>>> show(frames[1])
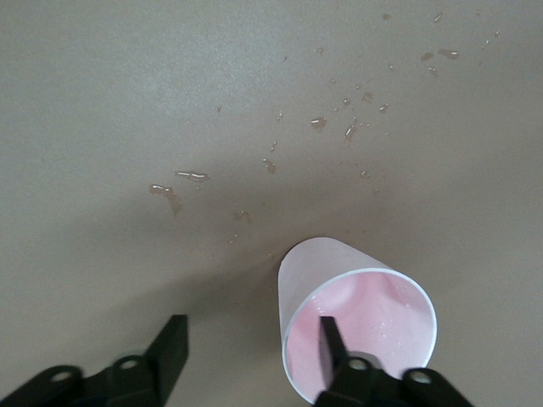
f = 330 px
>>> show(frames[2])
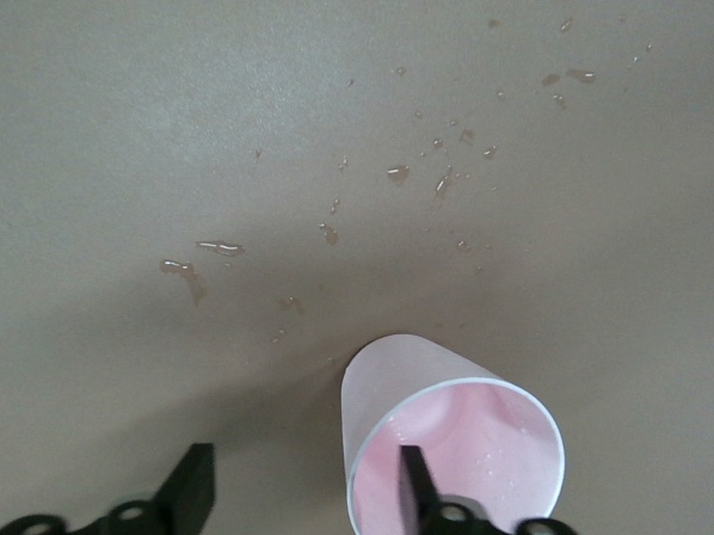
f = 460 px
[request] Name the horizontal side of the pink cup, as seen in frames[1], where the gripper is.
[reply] left
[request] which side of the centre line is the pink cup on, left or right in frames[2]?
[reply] right
